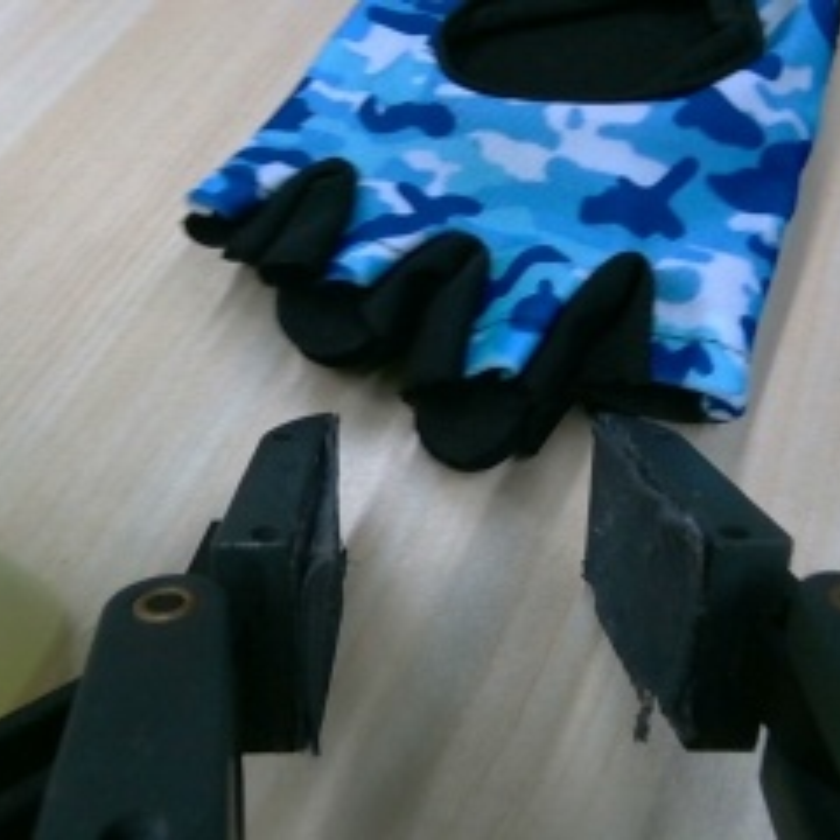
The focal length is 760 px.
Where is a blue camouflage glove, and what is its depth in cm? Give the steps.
Pixel: (505, 201)
Edge pixels: (190, 234), (782, 234)
Size in pixels = 782 − 190 = 592 px
Real size ≈ 9.4 cm
Distance = focal length × real size / size in pixels = 760 × 9.4 / 592 = 12.1 cm
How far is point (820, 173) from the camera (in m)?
0.144
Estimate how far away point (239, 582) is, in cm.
6.8
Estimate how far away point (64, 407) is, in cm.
13.1
